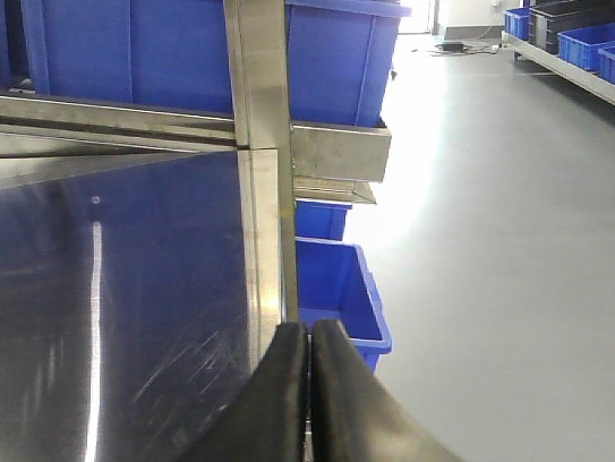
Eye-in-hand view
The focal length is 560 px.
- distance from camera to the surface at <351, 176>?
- Its depth is about 72.4 cm.
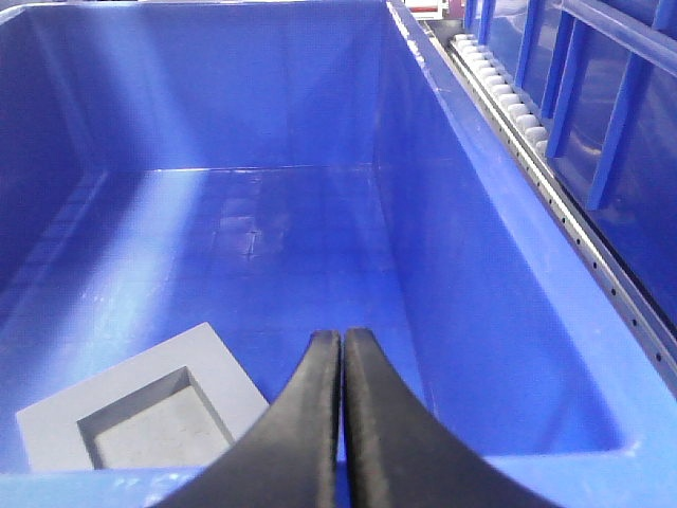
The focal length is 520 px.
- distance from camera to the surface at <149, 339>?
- Its depth is about 36.2 cm.
